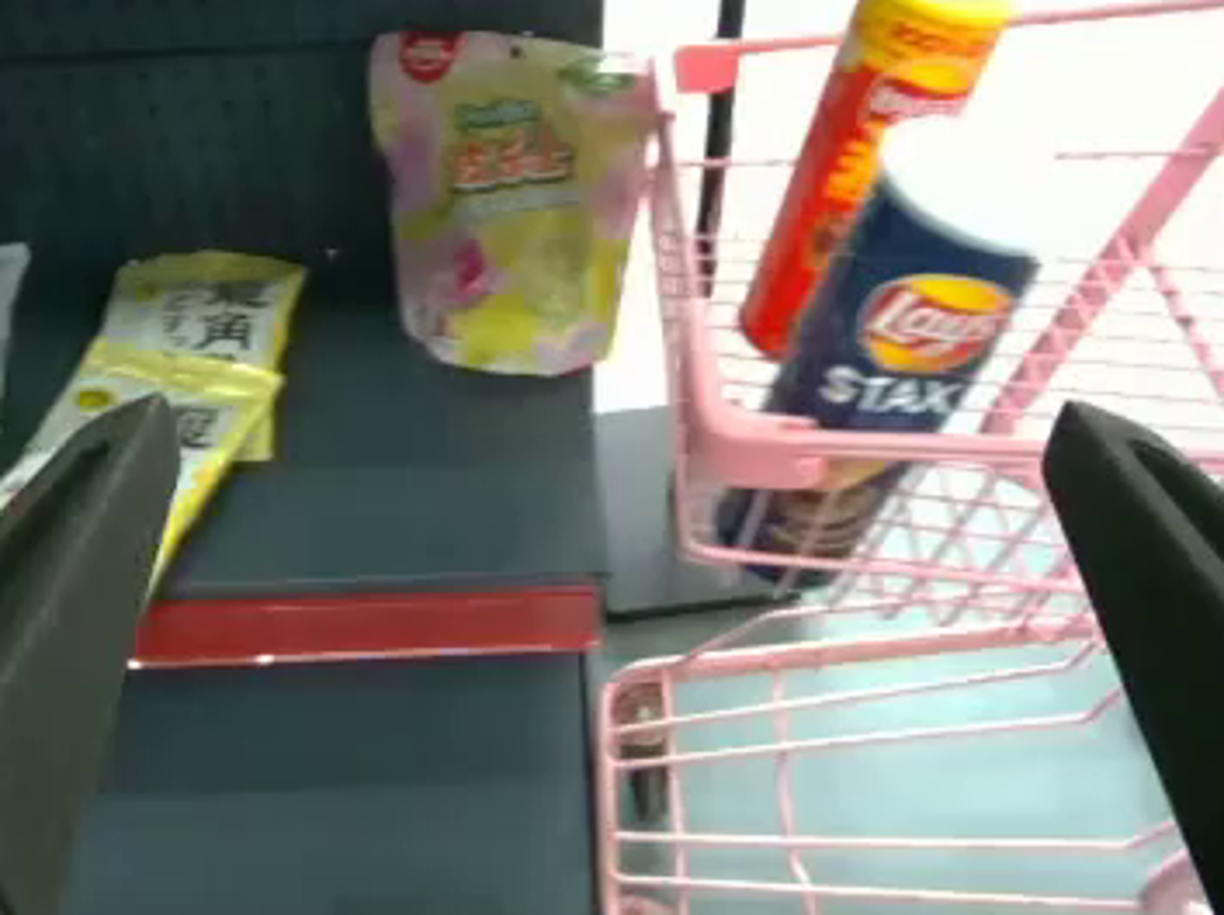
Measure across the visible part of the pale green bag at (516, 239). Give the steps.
Physical size ≈ 20.4 cm
Edge pixels: (516, 36), (516, 372)
Size in pixels = 372 - 36 = 336 px
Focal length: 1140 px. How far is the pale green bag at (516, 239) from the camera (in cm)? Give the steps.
Depth = focal length * physical size / size in pixels = 1140 * 20.4 / 336 = 69.2 cm
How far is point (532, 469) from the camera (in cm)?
70.2
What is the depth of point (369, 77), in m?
0.72
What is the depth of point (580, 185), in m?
0.69
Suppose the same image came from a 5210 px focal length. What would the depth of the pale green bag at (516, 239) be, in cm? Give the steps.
Depth = focal length * physical size / size in pixels = 5210 * 20.4 / 336 = 316.3 cm
